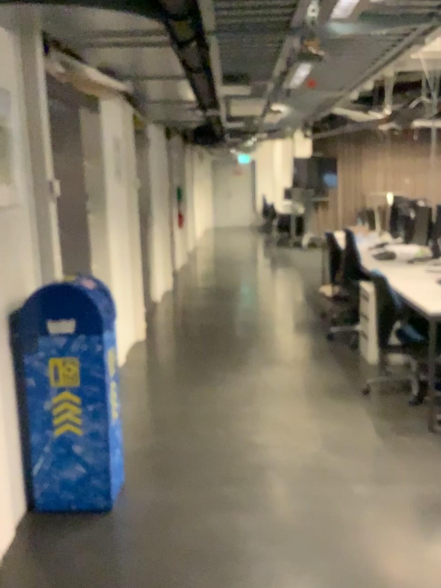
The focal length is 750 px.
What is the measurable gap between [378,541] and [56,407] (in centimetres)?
153

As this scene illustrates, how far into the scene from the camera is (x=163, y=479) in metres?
3.80

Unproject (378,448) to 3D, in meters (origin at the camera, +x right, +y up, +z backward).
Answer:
(0.89, -0.87, -4.15)

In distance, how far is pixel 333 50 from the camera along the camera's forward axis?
11.9ft

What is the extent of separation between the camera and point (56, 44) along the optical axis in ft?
12.5

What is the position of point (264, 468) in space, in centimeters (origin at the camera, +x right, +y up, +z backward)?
(23, -92, -390)

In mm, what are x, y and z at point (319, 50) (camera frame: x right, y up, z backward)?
(467, 1144, -3593)

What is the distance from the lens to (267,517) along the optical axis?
3.32m

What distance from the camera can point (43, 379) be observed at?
3.37 metres

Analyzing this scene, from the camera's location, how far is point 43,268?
3.89 meters

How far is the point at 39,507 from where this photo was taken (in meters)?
3.45

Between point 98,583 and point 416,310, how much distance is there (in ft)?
9.17

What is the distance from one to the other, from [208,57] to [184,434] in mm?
2133

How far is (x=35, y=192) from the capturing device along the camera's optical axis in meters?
3.81

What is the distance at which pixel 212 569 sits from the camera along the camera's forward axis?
2.89 metres
